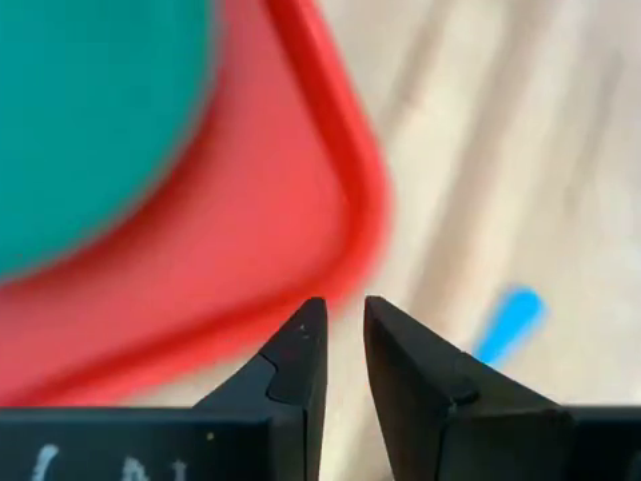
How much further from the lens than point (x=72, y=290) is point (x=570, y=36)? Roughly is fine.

Approximately 0.07 metres.

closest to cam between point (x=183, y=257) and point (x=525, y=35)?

Point (x=183, y=257) is nearer.

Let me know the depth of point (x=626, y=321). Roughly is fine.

0.25 metres.

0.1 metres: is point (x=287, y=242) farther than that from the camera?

yes

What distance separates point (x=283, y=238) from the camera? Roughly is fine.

Looks like 0.23 metres.

